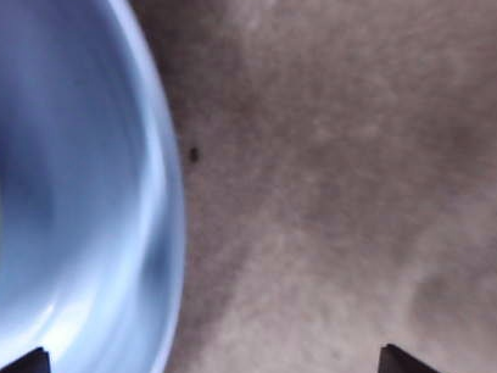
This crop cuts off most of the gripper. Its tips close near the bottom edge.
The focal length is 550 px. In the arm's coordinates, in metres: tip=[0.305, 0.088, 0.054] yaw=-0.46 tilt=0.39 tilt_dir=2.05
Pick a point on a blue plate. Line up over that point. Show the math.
Blue plate: pixel (31, 21)
Spot straight below the gripper: (249, 325)
Offset right in the image ≈ -0.060 m
Offset up in the image ≈ 0.081 m
Image right, in the arm's axes = (cos(yaw), sin(yaw)) = (cos(-0.46), sin(-0.46)) = (0.896, -0.444)
Image up, in the arm's axes = (-sin(yaw), cos(yaw)) = (0.444, 0.896)
Move = offset right * image right + offset up * image up = -0.060 * (0.896, -0.444) + 0.081 * (0.444, 0.896) = (-0.018, 0.099) m
New position = tip + move = (0.305, 0.088) + (-0.018, 0.099) = (0.287, 0.187) m
Length of the move = sqrt((-0.018)^2 + 0.099^2) = 0.101 m
Lined up before the move (within 0.02 m)? 0.101 >= 0.02, so no
